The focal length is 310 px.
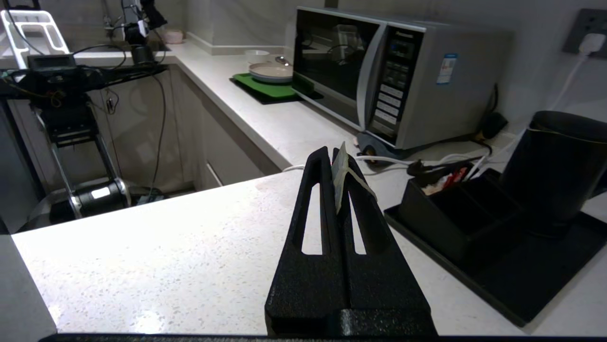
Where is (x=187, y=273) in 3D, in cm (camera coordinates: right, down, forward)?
(-15.5, 12.8, 40.5)

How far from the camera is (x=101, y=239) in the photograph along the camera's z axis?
440mm

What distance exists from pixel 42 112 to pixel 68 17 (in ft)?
2.962

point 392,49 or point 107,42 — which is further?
point 107,42

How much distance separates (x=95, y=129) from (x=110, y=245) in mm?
920

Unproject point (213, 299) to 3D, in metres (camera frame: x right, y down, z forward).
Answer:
(-0.112, 0.151, 0.376)

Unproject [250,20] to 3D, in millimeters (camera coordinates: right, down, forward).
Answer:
(-271, -762, 1514)

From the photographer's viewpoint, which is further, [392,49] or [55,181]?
[55,181]

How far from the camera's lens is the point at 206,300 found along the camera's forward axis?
1.228 feet

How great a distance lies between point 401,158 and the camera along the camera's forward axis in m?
0.723

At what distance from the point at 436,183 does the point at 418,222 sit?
0.259 feet

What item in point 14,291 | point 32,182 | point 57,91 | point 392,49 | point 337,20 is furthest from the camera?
point 32,182

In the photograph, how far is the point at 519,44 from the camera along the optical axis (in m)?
0.742

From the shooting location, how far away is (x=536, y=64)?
0.724 meters

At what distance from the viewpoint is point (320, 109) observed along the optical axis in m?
0.978

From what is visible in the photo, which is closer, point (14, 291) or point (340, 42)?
point (14, 291)

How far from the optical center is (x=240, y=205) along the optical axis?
0.533m

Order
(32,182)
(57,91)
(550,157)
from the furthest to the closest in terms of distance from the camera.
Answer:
(32,182) → (57,91) → (550,157)

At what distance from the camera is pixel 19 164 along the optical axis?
1.380m

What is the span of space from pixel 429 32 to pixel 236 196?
47.6 cm

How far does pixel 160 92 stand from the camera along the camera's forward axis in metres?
1.519

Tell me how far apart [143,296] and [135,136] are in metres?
1.413

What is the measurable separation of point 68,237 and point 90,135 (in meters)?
0.878
